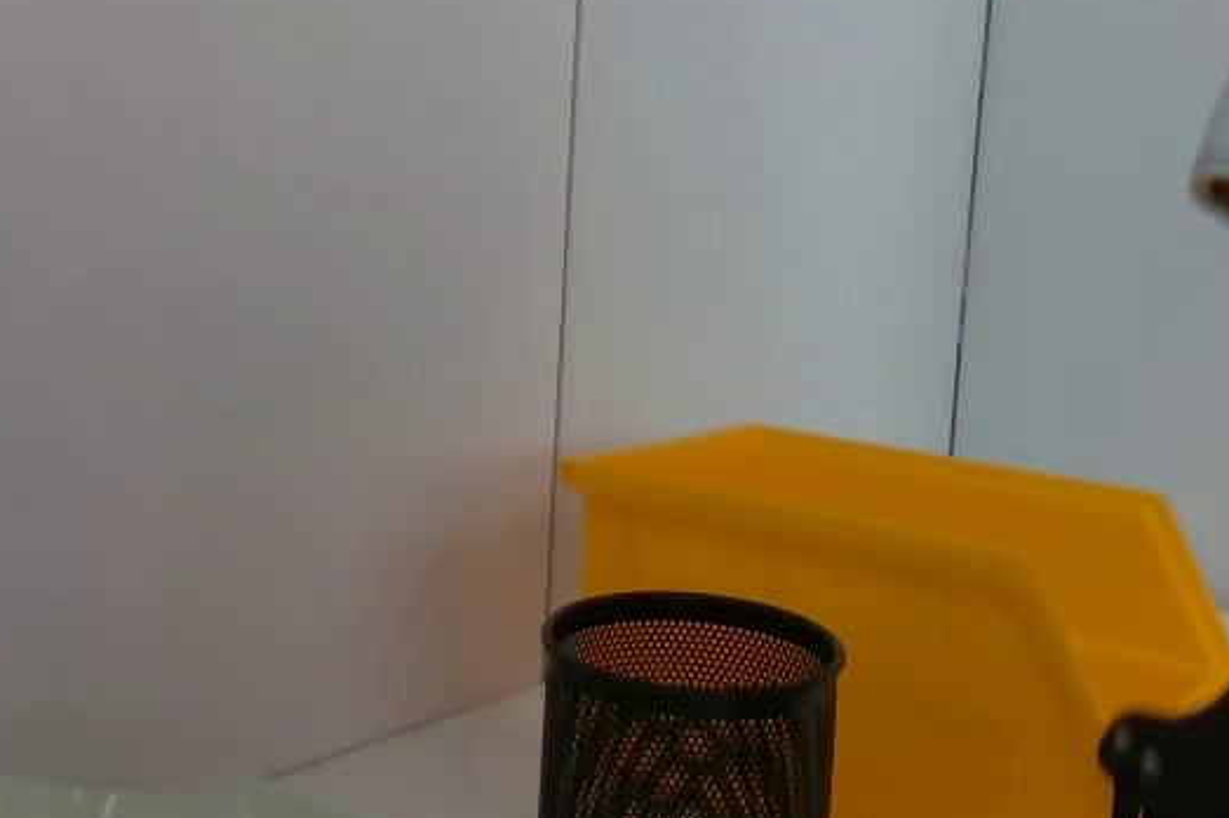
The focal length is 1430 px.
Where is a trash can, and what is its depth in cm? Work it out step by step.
Position in the image: (689, 701)
Edges: (545, 738), (832, 746)
Size in the image = √((832 - 545)² + (746 - 738)²) = 287 px
Real size ≈ 7.3 cm
Depth = focal length · real size / size in the image = 1430 · 7.3 / 287 = 36.4 cm
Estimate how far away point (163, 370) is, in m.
0.452
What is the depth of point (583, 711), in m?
0.360
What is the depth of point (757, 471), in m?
0.622
